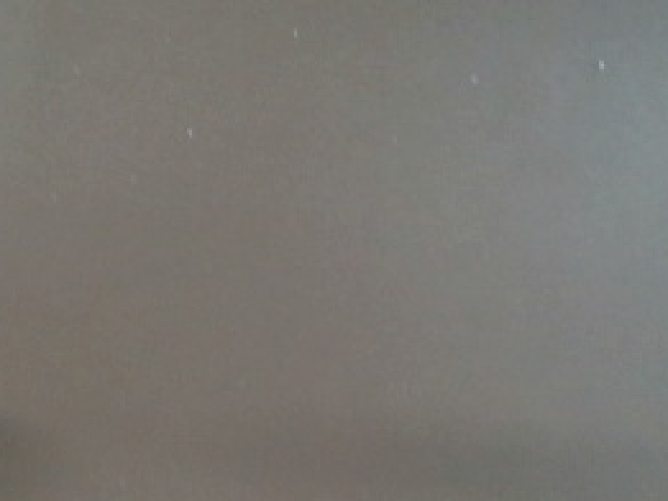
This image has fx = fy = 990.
<question>Say how far the point at column 364, row 499 is from the point at column 147, row 198.
A. 21.4 centimetres
B. 35.1 centimetres</question>
<answer>A.</answer>
<question>Depth to the point at column 510, row 453, please.
A. 27.7 centimetres
B. 127.0 centimetres
C. 59.4 centimetres</question>
<answer>C.</answer>
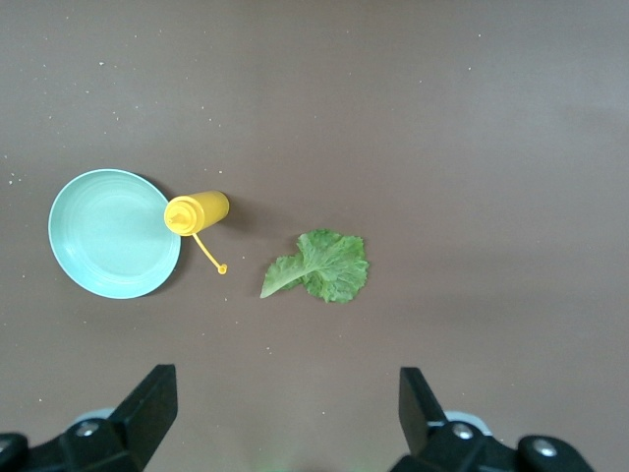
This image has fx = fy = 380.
<question>Say how far the point at column 211, row 319 is from the point at column 327, row 139.
A. 58.9 centimetres
B. 34.1 centimetres</question>
<answer>B.</answer>
<question>Depth to the point at column 327, row 139, please.
A. 34.8 centimetres
B. 148.8 centimetres
C. 56.5 centimetres
D. 91.7 centimetres</question>
<answer>C.</answer>
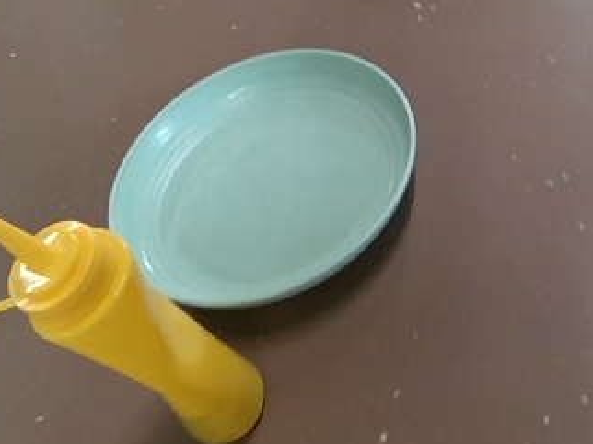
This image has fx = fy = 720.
<question>Say how far the point at column 569, row 317 is from the point at column 209, row 397.
A. 17.7 centimetres
B. 8.8 centimetres</question>
<answer>A.</answer>
<question>Depth to the point at column 564, row 306, please.
A. 62.0 centimetres
B. 34.4 centimetres
C. 111.9 centimetres
D. 201.8 centimetres</question>
<answer>B.</answer>
